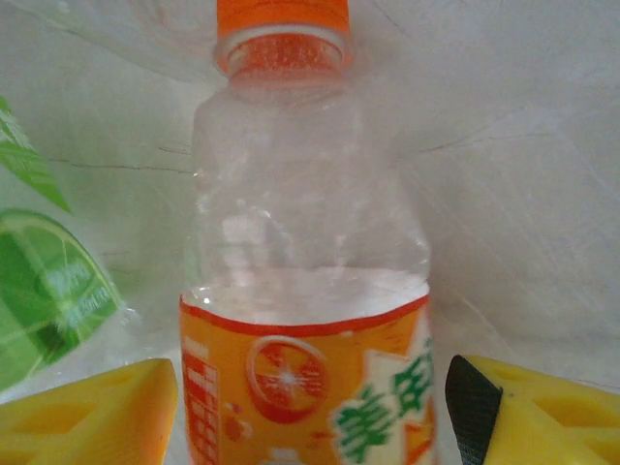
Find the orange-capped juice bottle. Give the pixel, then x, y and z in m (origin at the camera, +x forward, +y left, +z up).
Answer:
(305, 291), at (0.066, 0.000, -0.010)

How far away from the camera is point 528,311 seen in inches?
4.02

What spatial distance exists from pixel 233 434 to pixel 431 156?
8.1cm

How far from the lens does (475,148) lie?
9.9cm

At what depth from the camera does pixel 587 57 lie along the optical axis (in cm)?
9.0

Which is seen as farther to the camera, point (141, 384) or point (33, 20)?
point (33, 20)

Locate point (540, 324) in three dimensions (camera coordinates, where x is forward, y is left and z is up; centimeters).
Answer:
(10.2, -6.3, -2.4)

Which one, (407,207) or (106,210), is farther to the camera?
(106,210)

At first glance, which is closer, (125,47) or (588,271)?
(588,271)

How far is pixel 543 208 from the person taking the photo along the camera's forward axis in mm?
97

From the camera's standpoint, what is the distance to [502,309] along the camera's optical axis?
0.104m

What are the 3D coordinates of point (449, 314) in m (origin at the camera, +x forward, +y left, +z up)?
(0.108, -0.041, -0.023)

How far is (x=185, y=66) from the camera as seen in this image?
0.381ft

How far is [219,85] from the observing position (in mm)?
114

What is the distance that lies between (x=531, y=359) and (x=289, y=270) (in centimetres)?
7.9

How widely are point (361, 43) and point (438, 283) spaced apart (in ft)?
0.227

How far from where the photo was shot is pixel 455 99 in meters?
0.099
